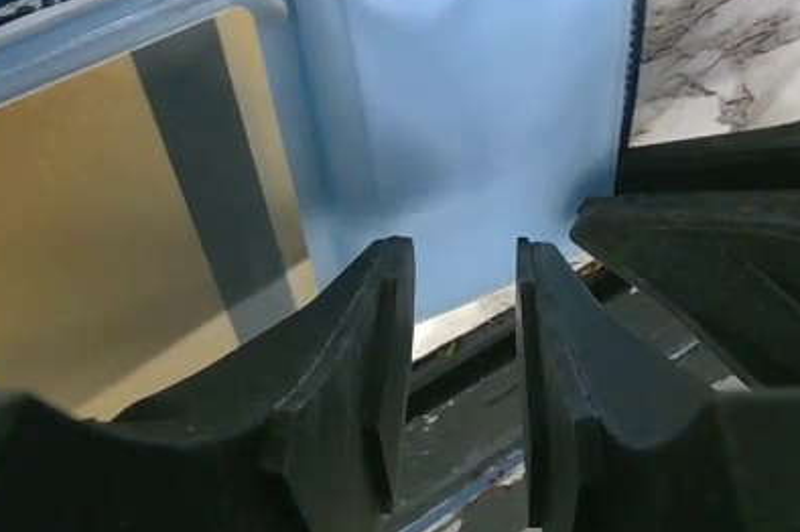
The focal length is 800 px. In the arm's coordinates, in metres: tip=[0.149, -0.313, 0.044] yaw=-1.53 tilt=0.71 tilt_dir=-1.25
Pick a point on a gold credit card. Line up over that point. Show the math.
Gold credit card: at (98, 234)
Where the gripper would land: (423, 220)
Offset right in the image ≈ -0.053 m
Offset up in the image ≈ 0.027 m
Image right, in the arm's axes = (cos(yaw), sin(yaw)) = (cos(-1.53), sin(-1.53)) = (0.041, -0.999)
Image up, in the arm's axes = (-sin(yaw), cos(yaw)) = (0.999, 0.041)
Move = offset right · image right + offset up · image up = -0.053 · (0.041, -0.999) + 0.027 · (0.999, 0.041) = (0.025, 0.054) m
Target = tip + move = (0.149, -0.313) + (0.025, 0.054) = (0.174, -0.259) m
Distance to move = √(0.025² + 0.054²) = 0.060 m
Lined up to begin with (within 0.02 m)? 0.060 ≥ 0.02, so no
